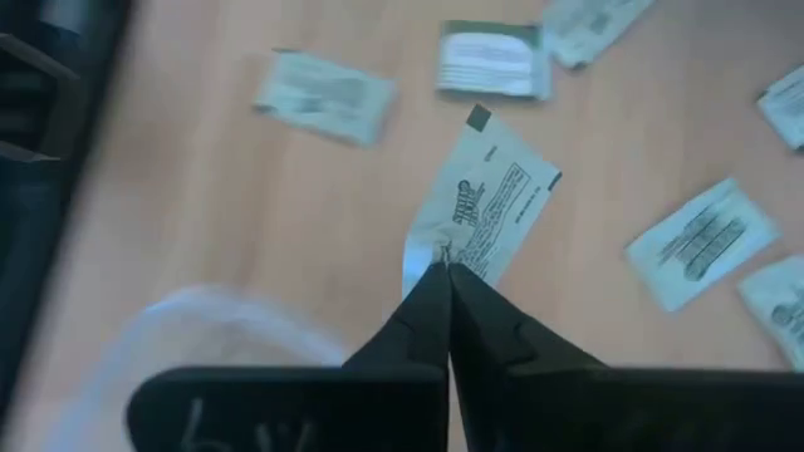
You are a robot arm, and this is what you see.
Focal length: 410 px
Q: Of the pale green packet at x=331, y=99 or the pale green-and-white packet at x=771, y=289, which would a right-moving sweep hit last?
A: The pale green-and-white packet.
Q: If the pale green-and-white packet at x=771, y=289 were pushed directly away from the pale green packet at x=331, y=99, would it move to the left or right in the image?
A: Right.
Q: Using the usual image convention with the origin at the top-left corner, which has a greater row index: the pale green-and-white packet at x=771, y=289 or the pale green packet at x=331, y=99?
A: The pale green-and-white packet.
